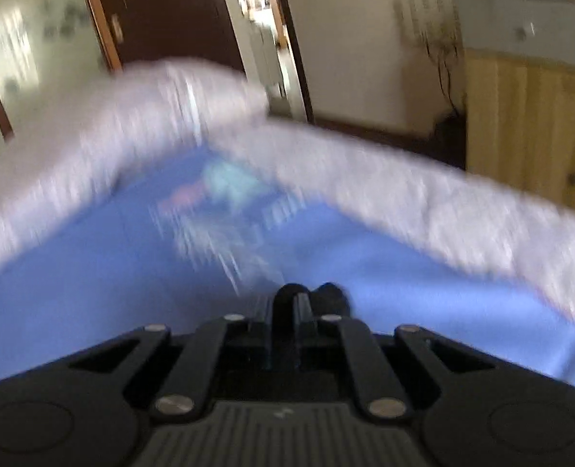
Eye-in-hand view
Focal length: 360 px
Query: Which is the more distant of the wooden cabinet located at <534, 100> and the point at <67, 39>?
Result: the point at <67, 39>
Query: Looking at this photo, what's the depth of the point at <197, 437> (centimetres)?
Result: Around 4.9 centimetres.
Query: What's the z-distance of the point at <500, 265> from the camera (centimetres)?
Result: 31.0 centimetres from the camera.
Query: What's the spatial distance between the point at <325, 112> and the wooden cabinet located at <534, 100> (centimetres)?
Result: It comes to 134.3 centimetres.
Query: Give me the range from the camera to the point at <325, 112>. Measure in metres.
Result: 1.915 metres from the camera.
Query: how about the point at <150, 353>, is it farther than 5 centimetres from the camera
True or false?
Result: True
